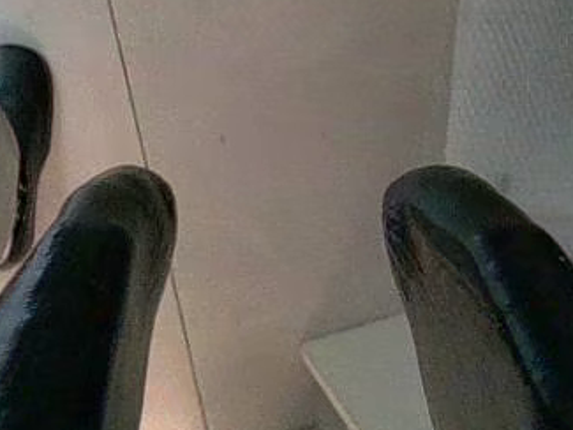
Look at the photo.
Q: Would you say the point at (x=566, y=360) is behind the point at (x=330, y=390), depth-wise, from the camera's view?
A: No
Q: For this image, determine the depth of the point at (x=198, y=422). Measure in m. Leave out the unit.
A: 0.710
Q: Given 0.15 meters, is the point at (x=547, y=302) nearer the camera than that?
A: Yes
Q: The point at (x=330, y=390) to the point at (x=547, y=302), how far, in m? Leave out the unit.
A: 0.603
